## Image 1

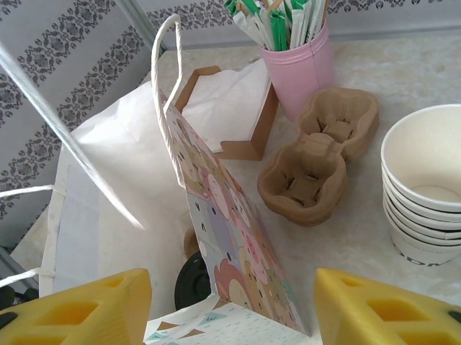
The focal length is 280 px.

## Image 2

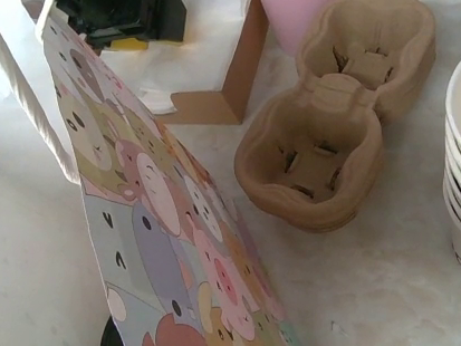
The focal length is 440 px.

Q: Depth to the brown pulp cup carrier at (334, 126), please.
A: 0.360 m, roughly.
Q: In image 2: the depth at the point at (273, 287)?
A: Depth: 0.377 m.
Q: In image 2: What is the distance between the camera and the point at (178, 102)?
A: 0.465 m.
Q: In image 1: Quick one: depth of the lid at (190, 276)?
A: Maybe 0.292 m.
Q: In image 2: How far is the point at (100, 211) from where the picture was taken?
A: About 0.140 m.
